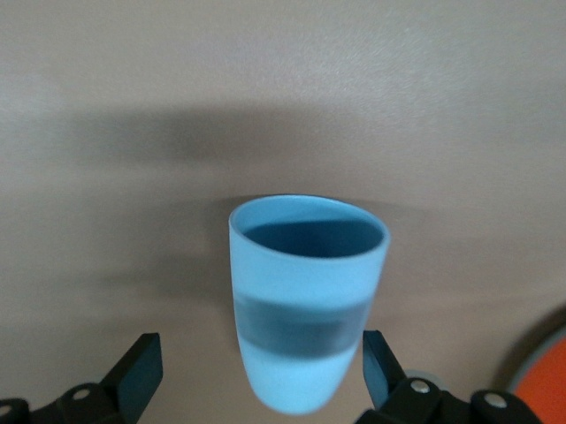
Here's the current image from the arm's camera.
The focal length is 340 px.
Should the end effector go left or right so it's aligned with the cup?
Right.
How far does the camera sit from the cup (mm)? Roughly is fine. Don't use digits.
One hundred fifty-six millimetres.
